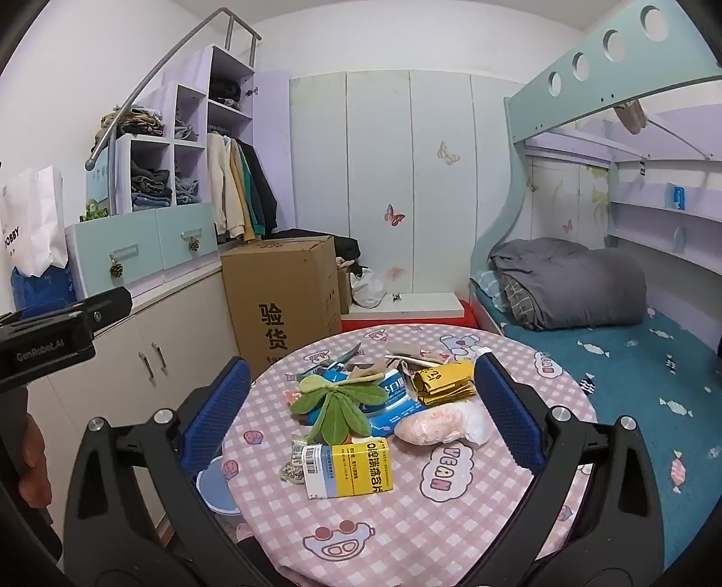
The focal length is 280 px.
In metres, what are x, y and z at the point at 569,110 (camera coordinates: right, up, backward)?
(0.840, 0.676, -0.737)

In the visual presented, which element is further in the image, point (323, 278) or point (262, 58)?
point (262, 58)

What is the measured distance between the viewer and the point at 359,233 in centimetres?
173.1

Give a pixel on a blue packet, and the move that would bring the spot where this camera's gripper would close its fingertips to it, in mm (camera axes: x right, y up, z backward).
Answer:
(397, 402), offset (50, -147, -251)

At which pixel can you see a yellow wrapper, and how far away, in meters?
(444,384), 0.373 meters

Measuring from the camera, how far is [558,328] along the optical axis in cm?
102.6

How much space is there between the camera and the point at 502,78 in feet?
4.34

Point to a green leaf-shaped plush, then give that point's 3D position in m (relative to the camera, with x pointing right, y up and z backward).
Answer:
(338,406), at (-0.031, -0.167, -0.333)

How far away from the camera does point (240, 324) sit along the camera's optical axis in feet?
3.87

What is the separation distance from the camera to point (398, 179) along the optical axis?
1.61 m

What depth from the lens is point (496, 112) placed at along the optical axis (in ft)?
4.60

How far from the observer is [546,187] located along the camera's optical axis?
148.1 cm

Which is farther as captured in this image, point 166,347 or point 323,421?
point 166,347

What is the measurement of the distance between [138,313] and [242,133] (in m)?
1.36

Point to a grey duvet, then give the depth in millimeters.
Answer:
(573, 280), 1009 millimeters

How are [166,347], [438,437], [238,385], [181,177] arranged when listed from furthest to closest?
[181,177] → [166,347] → [438,437] → [238,385]

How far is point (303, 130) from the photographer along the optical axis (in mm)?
1578

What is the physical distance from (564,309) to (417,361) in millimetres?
957

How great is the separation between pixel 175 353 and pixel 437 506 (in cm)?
96.9

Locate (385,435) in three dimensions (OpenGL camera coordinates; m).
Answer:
(0.031, -0.211, -0.328)

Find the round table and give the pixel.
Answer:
(406, 533)

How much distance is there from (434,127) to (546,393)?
1597 mm
